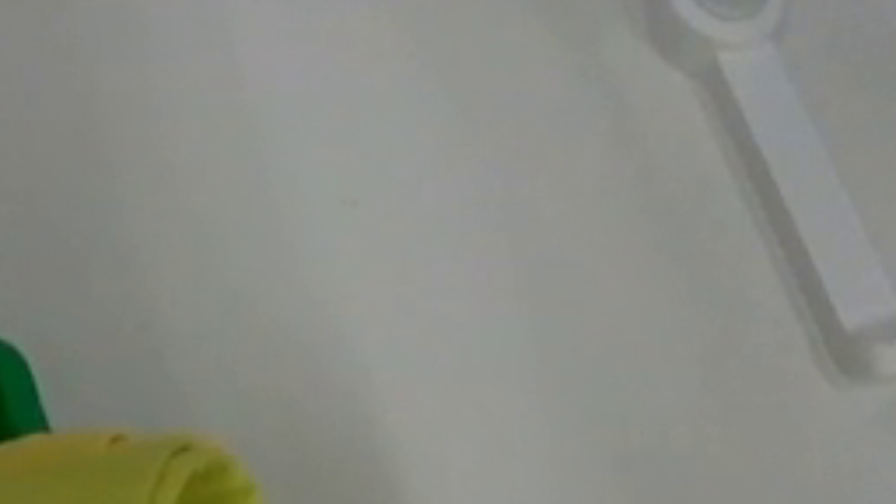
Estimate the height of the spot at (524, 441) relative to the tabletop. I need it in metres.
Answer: Its height is 0.000 metres.
